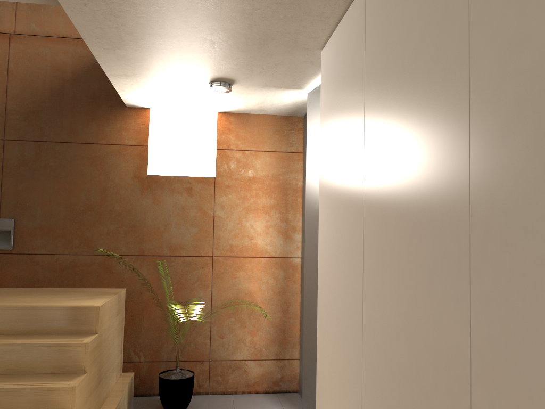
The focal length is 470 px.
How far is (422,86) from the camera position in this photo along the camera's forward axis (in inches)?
56.8

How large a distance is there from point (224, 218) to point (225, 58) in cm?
166

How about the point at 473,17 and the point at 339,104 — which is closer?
the point at 473,17

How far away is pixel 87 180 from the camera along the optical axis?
4.12 meters

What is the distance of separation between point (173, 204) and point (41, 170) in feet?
3.79

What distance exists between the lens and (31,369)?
2812mm

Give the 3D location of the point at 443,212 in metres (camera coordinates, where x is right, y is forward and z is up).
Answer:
(0.47, 1.29, -0.02)

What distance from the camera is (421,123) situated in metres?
1.44

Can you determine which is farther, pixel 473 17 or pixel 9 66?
pixel 9 66

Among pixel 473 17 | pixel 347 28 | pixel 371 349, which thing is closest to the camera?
pixel 473 17

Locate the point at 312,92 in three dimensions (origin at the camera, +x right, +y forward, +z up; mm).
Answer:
(294, 3498, 830)

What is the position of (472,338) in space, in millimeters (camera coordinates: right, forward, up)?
(479, 1132, -321)

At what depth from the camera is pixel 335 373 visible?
7.57 feet

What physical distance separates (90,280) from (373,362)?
119 inches

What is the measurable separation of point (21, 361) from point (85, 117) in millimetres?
2172

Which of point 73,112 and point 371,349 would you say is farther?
point 73,112

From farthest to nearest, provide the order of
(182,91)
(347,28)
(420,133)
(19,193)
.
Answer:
(19,193), (182,91), (347,28), (420,133)

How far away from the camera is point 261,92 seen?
145 inches

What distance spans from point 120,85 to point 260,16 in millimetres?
1622

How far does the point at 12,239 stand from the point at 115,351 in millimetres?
1319

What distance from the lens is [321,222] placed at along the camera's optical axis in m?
2.68

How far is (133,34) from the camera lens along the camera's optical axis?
2642 millimetres

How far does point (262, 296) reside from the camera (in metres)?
4.27
